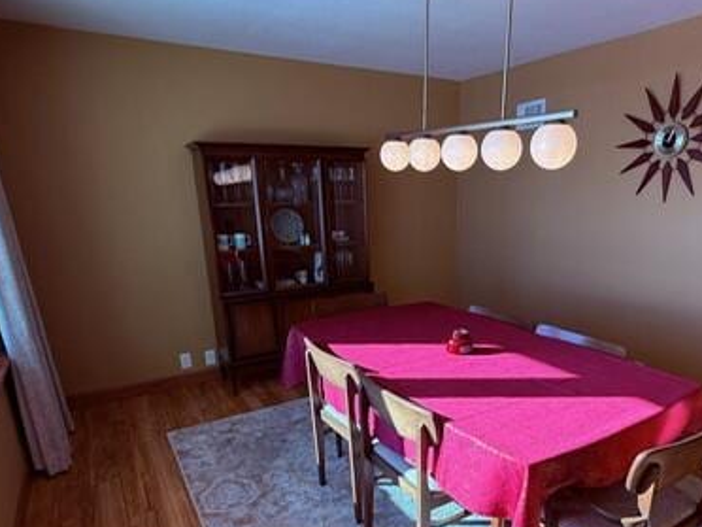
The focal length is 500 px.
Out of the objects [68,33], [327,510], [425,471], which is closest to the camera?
[425,471]

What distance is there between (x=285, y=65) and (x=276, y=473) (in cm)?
295

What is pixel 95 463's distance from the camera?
279cm

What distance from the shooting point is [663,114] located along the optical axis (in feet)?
9.97

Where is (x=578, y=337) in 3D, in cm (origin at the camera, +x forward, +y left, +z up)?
(227, -112, -37)

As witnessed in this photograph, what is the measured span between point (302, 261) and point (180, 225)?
0.92 meters

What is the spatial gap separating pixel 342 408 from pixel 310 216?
221 cm

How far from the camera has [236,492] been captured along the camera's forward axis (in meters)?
2.43

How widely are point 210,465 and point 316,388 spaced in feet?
2.79

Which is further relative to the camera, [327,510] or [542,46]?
[542,46]

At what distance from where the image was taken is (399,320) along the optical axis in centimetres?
275

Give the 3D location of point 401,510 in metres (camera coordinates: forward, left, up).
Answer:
(2.20, -0.24, -1.19)

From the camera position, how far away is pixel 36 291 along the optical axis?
11.3 feet

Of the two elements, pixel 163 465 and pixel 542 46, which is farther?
pixel 542 46

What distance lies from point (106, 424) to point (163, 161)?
1.79 meters

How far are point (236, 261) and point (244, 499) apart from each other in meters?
1.86

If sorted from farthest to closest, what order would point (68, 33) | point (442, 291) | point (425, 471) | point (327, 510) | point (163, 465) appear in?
point (442, 291)
point (68, 33)
point (163, 465)
point (327, 510)
point (425, 471)

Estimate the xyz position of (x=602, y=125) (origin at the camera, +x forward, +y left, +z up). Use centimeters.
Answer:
(344, -177, 93)

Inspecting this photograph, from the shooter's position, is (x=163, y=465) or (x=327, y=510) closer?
(x=327, y=510)

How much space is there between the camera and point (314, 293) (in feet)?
12.9

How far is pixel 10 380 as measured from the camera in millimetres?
2715

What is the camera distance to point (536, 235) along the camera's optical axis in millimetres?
4047

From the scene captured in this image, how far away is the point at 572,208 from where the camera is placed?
3.71 meters
